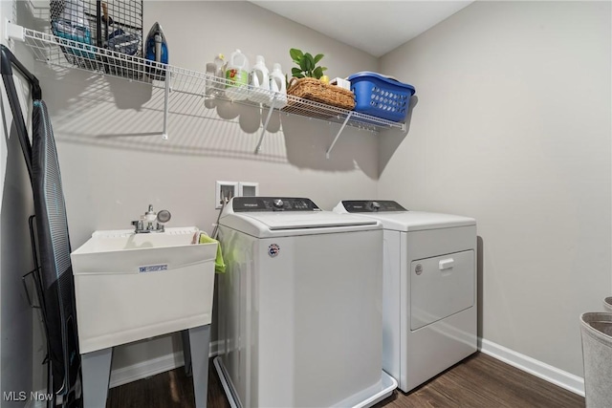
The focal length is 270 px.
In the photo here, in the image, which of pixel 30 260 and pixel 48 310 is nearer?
pixel 48 310

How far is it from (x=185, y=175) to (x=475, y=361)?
2.15 meters

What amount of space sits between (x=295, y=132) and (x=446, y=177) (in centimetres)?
119

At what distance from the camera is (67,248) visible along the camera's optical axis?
120 cm

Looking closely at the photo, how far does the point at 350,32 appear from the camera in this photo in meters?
2.18

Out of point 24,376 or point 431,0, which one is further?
point 431,0

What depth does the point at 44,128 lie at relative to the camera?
1099mm

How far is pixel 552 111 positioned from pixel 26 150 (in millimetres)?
2522

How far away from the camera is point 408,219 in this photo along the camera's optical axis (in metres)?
1.52

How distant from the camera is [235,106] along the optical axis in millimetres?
1796

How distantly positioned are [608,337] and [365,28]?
228cm

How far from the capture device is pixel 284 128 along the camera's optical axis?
2.00m

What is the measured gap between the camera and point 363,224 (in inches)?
49.1

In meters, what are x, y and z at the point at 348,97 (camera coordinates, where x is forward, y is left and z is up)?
(1.84, -0.30, 0.74)

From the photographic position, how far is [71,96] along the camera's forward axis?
1347 millimetres

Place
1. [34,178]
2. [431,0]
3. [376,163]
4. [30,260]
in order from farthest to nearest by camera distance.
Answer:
[376,163]
[431,0]
[30,260]
[34,178]

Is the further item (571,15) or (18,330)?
(571,15)

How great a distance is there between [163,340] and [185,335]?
204 mm

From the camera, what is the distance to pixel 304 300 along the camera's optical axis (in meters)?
1.08

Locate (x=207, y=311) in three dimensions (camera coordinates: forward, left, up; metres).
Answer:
(1.17, 0.44, -0.47)

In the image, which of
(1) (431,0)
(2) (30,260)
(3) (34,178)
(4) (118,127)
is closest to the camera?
(3) (34,178)

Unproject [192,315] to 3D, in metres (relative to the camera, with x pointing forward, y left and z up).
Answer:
(1.14, 0.49, -0.48)

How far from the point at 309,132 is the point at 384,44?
110cm
